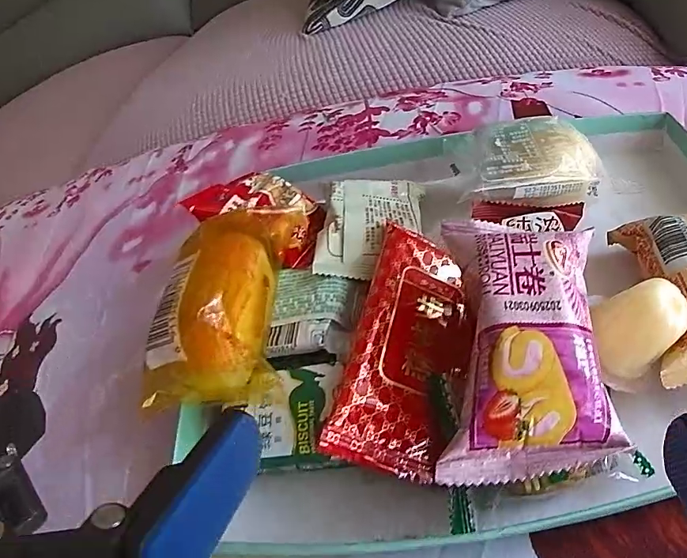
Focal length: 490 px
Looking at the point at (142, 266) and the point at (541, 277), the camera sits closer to the point at (541, 277).
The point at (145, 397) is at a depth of twenty centimetres.
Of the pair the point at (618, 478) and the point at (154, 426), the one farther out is the point at (154, 426).
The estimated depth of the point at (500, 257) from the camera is seventeen centimetres.
